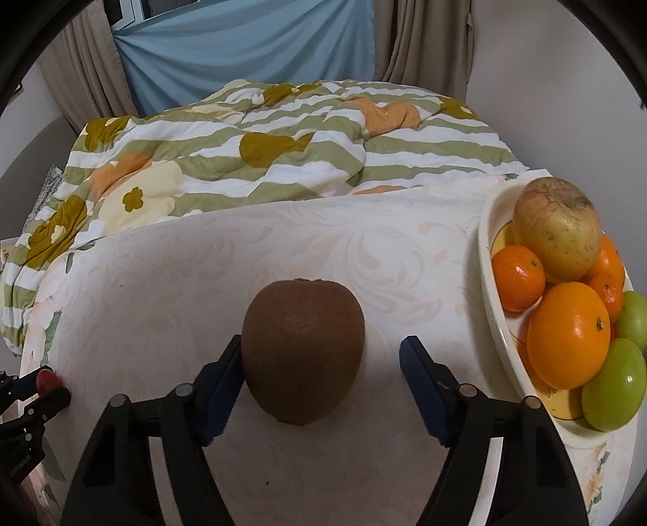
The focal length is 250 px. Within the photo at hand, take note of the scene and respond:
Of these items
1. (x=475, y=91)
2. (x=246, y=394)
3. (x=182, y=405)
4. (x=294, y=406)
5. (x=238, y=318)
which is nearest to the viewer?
(x=182, y=405)

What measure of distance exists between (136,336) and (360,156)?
1.669ft

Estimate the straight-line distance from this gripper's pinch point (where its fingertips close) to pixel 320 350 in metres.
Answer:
0.046

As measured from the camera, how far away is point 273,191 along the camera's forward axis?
37.3 cm

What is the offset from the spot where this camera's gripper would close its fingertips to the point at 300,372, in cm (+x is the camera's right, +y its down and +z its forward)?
(-0.9, -0.3, -4.6)

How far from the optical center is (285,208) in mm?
174

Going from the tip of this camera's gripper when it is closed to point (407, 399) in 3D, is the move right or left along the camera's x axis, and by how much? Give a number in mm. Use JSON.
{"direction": "right", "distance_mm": 40}

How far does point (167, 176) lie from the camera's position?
471mm

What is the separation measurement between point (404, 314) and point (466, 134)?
2.296ft

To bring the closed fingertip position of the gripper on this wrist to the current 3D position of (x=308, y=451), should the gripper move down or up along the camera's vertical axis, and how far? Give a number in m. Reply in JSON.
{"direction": "down", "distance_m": 0.046}

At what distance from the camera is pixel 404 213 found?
0.166 m

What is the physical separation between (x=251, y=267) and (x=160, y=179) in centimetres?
52.5

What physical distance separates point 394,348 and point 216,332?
96 millimetres

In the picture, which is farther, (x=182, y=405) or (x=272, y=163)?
(x=272, y=163)

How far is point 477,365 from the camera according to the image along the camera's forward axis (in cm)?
11.0

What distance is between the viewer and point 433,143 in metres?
0.537

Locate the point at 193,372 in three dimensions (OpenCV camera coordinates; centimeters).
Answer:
(-7.2, 5.3, 11.6)

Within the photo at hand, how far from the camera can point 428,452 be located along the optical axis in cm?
9.0

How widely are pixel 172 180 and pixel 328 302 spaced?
0.574m

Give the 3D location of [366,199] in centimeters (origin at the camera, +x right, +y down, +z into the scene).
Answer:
(3.3, -5.8, 18.1)

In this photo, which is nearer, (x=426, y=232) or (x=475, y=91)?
(x=426, y=232)

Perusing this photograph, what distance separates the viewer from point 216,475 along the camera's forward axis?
0.087 m

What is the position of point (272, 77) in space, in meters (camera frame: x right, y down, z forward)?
(-0.264, -1.014, 0.947)

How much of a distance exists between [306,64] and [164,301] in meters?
1.324

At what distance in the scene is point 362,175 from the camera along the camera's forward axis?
47.2cm

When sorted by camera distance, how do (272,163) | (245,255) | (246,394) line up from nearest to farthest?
(246,394)
(245,255)
(272,163)

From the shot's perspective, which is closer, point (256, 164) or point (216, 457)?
point (216, 457)
